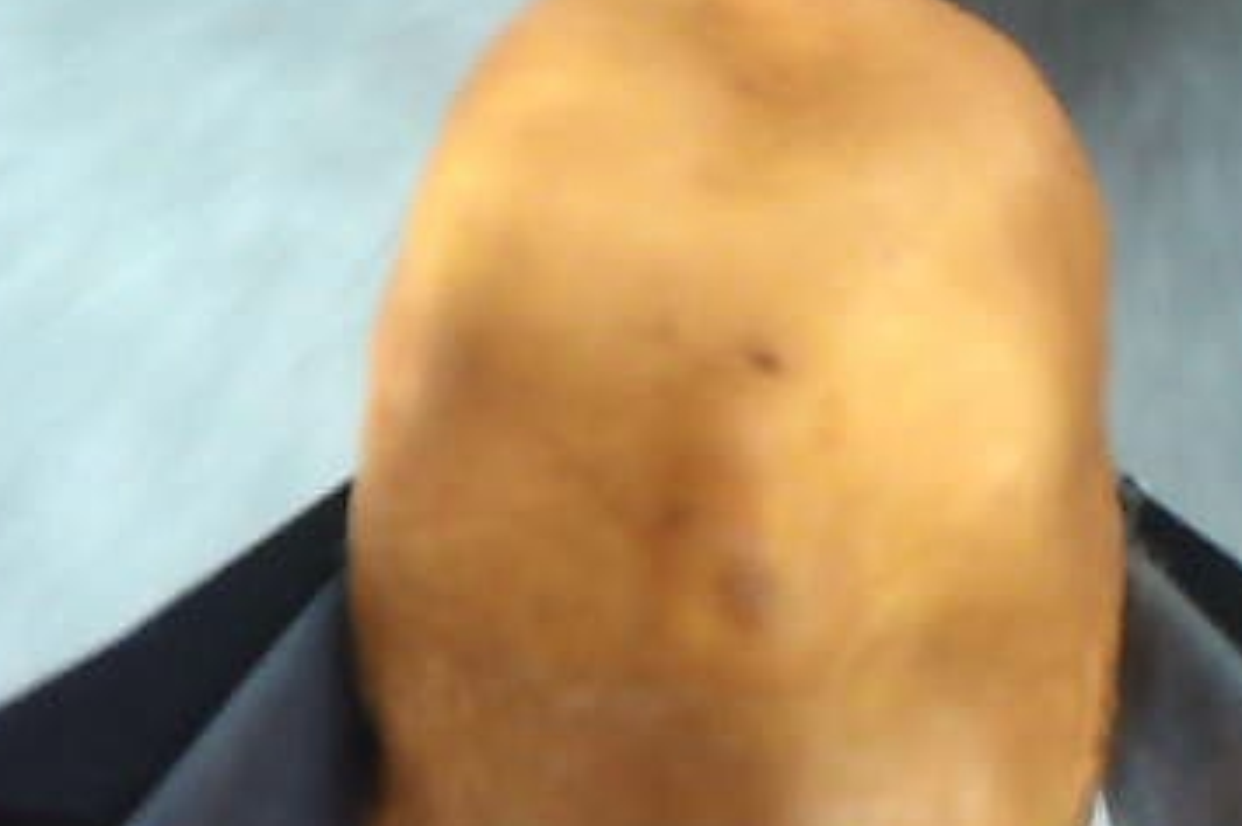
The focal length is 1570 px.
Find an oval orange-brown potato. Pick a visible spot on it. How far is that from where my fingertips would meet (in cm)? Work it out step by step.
Where the fingertips would meet: at (760, 502), depth ~ 13.4 cm
Oval orange-brown potato: at (739, 533), depth ~ 8.5 cm
Forward = object depth - fingertip depth = 8.5 - 13.4 = -4.9 cm
Right of the fingertips ~ -0.1 cm
Down from the fingertips ~ -0.8 cm
Total distance = sqrt(forward**2 + right**2 + down**2) = sqrt((-4.9)**2 + (-0.1)**2 + (-0.8)**2) = 5.0 cm
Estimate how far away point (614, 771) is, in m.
0.088
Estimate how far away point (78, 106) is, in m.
0.193
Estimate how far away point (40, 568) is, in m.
0.203
